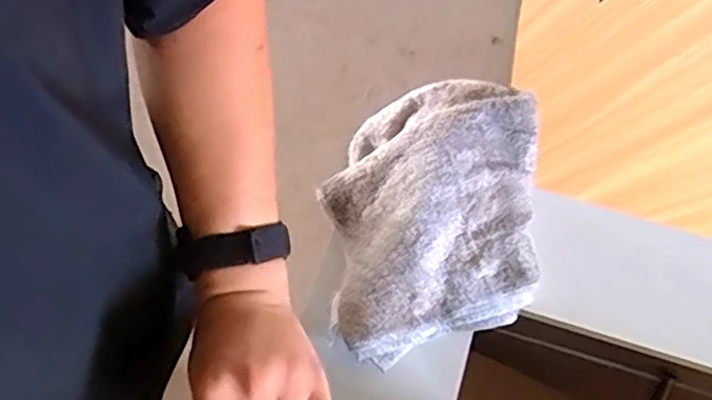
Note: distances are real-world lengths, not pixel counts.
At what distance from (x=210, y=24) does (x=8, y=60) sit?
0.164m

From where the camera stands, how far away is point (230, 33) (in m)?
0.402

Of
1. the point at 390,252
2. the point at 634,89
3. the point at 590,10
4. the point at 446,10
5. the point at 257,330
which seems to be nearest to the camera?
the point at 257,330

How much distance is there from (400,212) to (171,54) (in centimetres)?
20.6

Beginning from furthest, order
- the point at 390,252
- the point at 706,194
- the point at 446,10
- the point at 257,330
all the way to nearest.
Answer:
1. the point at 446,10
2. the point at 706,194
3. the point at 390,252
4. the point at 257,330

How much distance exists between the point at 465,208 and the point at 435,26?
4.315 feet

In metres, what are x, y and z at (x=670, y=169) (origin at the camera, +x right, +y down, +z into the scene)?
(0.554, -0.053, 1.168)

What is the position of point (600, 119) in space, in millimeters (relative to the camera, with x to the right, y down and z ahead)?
(524, -173, 1420)

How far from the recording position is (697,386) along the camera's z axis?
91.2 centimetres

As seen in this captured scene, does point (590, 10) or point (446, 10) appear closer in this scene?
point (590, 10)

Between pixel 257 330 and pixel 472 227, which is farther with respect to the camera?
pixel 472 227

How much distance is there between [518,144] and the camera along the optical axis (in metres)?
0.541

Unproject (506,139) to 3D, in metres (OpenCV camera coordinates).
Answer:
(0.122, -0.049, 0.538)

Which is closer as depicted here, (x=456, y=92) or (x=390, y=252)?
(x=390, y=252)

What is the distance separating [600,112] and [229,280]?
120.6 centimetres

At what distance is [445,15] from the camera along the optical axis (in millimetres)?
1758

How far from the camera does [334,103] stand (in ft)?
5.488

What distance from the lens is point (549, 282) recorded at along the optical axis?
1.799 ft

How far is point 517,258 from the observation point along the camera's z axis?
0.526 metres

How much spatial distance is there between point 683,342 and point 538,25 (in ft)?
4.258

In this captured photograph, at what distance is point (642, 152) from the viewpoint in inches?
48.67

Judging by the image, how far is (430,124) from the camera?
1.736 feet

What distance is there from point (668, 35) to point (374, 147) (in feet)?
3.291
